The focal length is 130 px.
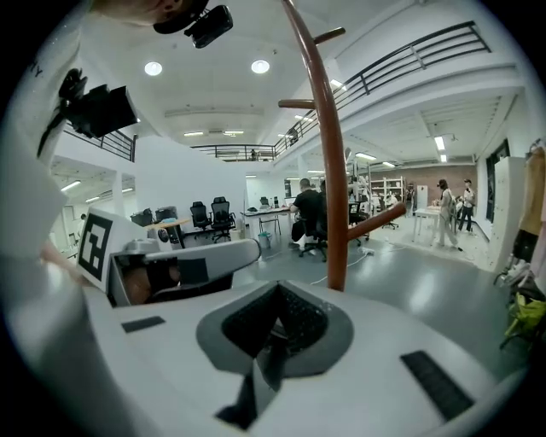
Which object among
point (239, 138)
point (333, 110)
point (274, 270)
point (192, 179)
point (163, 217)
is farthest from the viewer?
point (239, 138)

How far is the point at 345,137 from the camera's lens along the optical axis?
2.917 meters

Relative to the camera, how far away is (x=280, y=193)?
5.287 metres

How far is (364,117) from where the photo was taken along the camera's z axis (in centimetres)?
189.1

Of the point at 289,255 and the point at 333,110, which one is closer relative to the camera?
the point at 333,110

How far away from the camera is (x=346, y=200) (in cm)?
18.1

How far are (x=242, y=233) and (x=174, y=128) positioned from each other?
6405 mm

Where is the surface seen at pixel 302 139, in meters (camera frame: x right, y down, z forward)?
(0.878, -2.489, 3.721)

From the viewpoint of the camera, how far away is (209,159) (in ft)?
14.344

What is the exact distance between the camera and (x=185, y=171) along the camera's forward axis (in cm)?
384.4

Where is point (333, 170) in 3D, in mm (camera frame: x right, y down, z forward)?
(86, -70, 176)

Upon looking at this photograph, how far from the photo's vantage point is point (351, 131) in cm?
247.2

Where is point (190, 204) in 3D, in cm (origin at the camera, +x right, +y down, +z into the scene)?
(-282.5, -42.9, 386.3)

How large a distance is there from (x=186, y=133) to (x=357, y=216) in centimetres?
746.1

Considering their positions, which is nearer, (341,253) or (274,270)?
(341,253)

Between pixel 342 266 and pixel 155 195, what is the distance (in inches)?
196.94

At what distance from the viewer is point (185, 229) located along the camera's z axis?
375.4cm

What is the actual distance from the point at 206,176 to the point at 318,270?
181.69 inches

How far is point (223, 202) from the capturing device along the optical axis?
3573mm

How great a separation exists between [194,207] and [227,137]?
3950mm

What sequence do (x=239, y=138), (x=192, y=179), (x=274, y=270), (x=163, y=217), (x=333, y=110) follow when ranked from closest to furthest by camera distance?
1. (x=333, y=110)
2. (x=274, y=270)
3. (x=163, y=217)
4. (x=192, y=179)
5. (x=239, y=138)

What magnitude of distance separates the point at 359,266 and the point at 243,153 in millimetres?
5996

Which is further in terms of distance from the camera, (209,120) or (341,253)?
(209,120)
